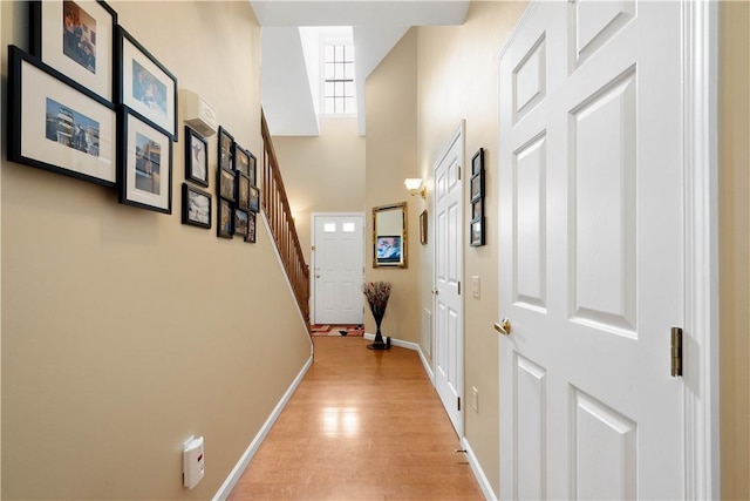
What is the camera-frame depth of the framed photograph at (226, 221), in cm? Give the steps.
Opposite edges: (225, 199), (224, 238)
Physical size parallel to the image plane ≈ 19.3 cm
Apparent size = √((225 - 224)² + (238 - 199)²) = 39 px
Focal length ≈ 360 px
Depth = focal length × physical size / apparent size = 360 × 19.3 / 39 = 178.2 cm
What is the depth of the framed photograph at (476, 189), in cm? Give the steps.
Opposite edges: (477, 174), (477, 200)
Physical size parallel to the image plane ≈ 14.1 cm
Apparent size = 200 - 174 = 26 px
Depth = focal length × physical size / apparent size = 360 × 14.1 / 26 = 195.2 cm
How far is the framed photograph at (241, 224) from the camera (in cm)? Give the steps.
Opposite edges: (241, 210), (240, 237)
Physical size parallel to the image plane ≈ 14.9 cm
Apparent size = √((241 - 240)² + (237 - 210)²) = 27 px
Depth = focal length × physical size / apparent size = 360 × 14.9 / 27 = 198.7 cm
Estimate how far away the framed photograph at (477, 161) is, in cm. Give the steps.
Opposite edges: (479, 148), (479, 174)
Physical size parallel to the image plane ≈ 13.3 cm
Apparent size = 174 - 148 = 26 px
Depth = focal length × physical size / apparent size = 360 × 13.3 / 26 = 184.2 cm
